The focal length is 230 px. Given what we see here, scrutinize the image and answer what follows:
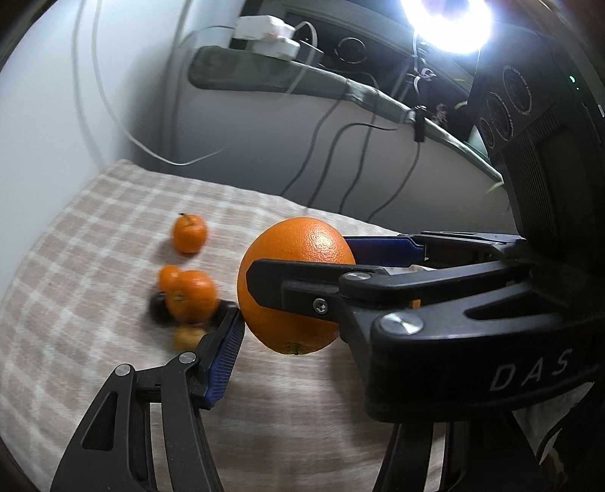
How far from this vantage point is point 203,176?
0.444 metres

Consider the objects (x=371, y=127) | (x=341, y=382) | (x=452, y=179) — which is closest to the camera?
(x=341, y=382)

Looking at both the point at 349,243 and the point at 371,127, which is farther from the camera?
the point at 371,127

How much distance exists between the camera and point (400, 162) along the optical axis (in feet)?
1.353

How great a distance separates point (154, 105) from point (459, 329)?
1.625 feet

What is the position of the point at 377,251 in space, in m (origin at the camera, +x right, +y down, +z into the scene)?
(0.048, 0.000, 0.134)

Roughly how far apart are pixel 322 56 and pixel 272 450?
1.757ft

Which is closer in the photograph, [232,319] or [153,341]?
[232,319]

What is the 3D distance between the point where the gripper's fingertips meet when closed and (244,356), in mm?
67

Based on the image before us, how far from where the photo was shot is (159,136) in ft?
1.251

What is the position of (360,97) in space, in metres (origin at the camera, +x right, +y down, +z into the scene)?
(0.107, -0.263, 0.327)

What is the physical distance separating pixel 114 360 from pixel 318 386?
15.6 centimetres

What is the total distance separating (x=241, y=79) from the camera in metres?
0.315

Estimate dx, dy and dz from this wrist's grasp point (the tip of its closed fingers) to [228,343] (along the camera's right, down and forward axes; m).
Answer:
(-0.029, 0.003, -0.042)

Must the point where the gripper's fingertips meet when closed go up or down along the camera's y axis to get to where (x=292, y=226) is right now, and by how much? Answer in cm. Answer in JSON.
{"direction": "up", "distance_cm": 4.7}

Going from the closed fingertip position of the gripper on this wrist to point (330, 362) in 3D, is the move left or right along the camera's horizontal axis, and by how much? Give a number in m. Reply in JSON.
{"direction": "right", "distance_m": 0.027}

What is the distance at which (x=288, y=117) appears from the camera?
36.5 cm

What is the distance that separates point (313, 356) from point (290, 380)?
3.0 centimetres

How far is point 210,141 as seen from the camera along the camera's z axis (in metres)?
0.398

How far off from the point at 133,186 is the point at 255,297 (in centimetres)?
27.8

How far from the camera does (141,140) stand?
324 millimetres

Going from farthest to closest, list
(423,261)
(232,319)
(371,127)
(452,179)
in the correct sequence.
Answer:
(452,179) → (371,127) → (423,261) → (232,319)

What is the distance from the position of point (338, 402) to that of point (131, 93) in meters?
0.473

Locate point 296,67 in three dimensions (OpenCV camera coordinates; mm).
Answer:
(-2, -308, 303)

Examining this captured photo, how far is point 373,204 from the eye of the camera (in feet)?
1.584

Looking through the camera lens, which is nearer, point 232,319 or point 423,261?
point 232,319

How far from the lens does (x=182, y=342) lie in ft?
0.441
